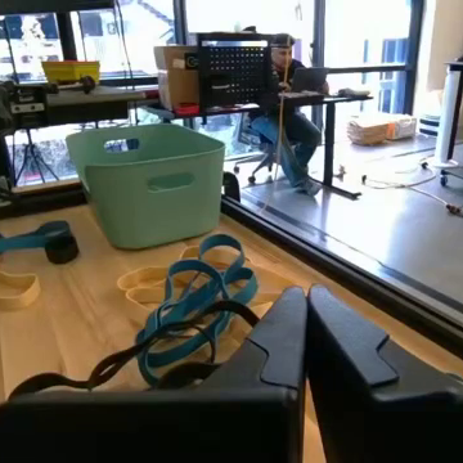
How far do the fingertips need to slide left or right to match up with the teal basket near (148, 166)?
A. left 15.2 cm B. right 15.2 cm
A
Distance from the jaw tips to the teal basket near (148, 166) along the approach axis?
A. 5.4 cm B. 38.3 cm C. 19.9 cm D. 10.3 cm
B
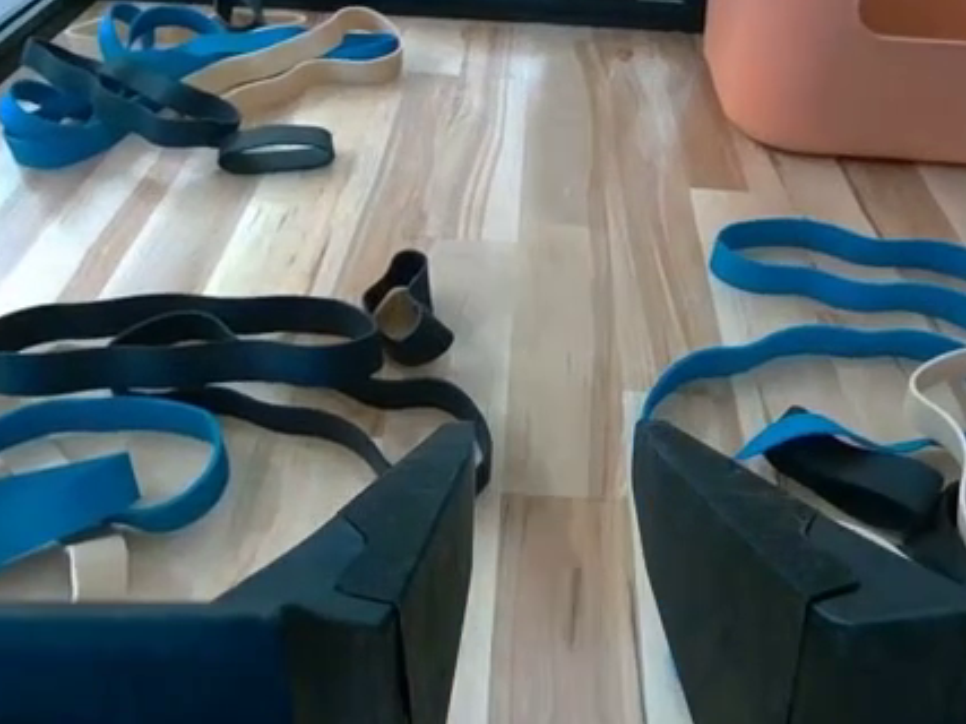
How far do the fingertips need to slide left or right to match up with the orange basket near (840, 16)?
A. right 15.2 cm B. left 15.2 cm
A
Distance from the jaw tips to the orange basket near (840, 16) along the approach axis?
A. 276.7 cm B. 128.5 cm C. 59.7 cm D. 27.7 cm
D
